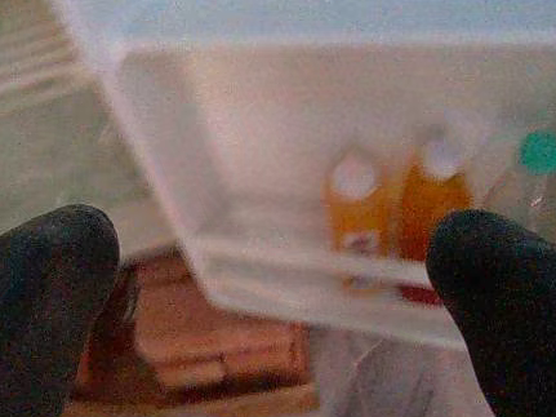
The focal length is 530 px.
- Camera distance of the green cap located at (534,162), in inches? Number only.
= 14.6
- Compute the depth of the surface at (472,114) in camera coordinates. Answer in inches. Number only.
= 14.8
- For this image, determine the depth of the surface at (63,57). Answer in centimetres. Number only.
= 57.2
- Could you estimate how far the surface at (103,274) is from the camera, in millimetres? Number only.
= 96
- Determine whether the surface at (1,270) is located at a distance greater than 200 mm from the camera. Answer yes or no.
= No.
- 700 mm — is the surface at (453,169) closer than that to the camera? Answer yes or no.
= Yes.
